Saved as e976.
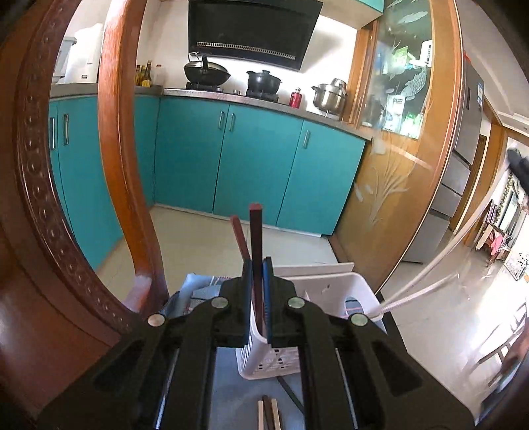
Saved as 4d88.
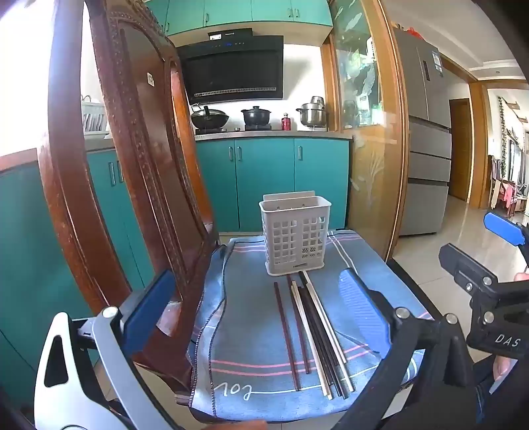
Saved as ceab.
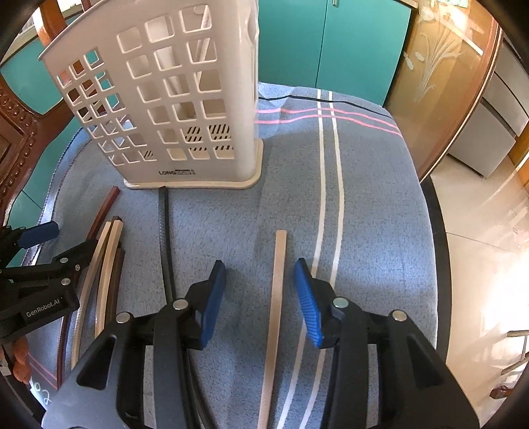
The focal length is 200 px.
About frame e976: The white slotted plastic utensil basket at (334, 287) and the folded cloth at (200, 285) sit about 0.219m from each other.
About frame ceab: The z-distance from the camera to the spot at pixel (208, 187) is 0.152m.
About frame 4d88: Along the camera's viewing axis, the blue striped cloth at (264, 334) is 0.267m out.
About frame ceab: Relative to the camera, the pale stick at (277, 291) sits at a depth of 0.111m.
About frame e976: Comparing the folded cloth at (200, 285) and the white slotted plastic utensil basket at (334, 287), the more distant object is the folded cloth.
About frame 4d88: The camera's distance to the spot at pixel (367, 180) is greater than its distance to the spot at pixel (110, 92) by 0.961m.
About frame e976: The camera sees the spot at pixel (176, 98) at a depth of 0.915m.
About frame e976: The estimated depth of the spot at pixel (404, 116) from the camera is 0.716m.
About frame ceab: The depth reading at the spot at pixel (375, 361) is 0.084m.
